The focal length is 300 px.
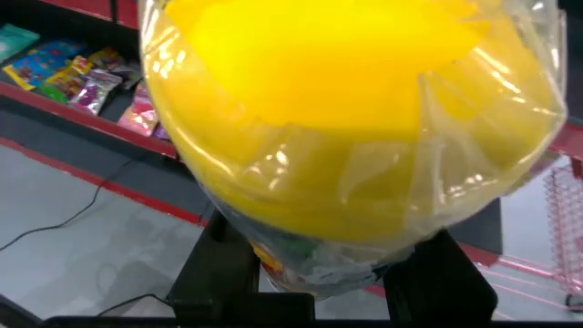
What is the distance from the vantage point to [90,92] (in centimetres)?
90.9

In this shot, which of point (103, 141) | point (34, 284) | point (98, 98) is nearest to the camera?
point (98, 98)

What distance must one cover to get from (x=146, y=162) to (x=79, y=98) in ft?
1.33

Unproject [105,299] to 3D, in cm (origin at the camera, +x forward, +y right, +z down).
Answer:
(108.6, -67.7, 48.7)

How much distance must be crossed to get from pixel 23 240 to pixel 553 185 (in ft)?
5.68

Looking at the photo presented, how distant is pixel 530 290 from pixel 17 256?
1969 millimetres

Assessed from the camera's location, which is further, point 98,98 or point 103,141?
point 103,141

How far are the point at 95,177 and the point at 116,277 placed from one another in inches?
16.44

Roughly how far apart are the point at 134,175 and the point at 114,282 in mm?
415

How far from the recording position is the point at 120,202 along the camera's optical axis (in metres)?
1.24

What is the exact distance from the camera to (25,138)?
1296 mm

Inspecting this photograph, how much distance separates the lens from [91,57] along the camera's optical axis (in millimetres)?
1000

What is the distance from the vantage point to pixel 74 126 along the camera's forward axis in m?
1.33

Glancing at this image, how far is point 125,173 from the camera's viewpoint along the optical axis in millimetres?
1236

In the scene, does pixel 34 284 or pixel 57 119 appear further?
pixel 57 119

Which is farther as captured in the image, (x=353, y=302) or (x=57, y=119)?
(x=57, y=119)

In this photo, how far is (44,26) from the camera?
1.11 m

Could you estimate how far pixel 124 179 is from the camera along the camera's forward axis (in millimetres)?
1223

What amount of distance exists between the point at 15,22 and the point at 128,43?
0.50 m

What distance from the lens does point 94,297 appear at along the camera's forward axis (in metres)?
1.09

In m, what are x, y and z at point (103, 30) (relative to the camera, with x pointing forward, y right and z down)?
(1.024, -0.647, -0.465)

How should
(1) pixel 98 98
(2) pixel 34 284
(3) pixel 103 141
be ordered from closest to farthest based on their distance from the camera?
(1) pixel 98 98 → (2) pixel 34 284 → (3) pixel 103 141

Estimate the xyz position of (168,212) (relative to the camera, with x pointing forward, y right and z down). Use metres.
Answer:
(1.212, -0.499, 0.192)
